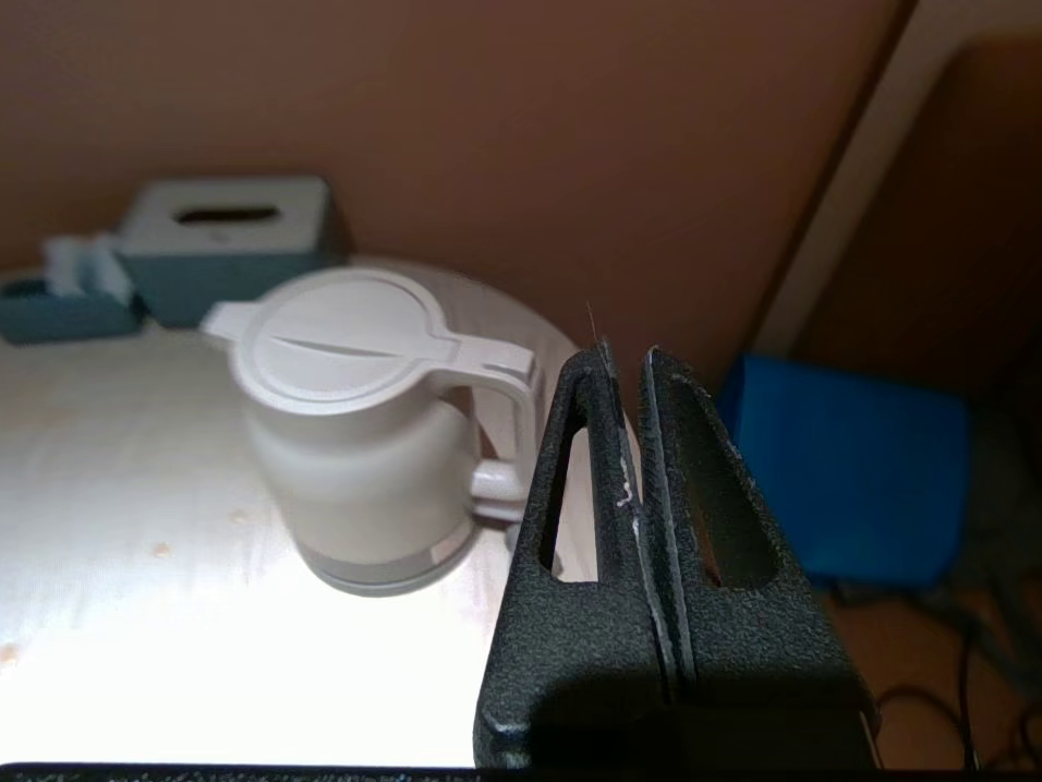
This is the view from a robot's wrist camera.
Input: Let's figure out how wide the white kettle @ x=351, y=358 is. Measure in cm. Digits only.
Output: 17.5
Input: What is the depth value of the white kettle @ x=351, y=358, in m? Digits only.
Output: 0.385
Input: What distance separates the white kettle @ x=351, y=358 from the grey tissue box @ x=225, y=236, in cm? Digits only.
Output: 32.3
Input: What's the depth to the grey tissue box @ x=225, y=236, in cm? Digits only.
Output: 61.7
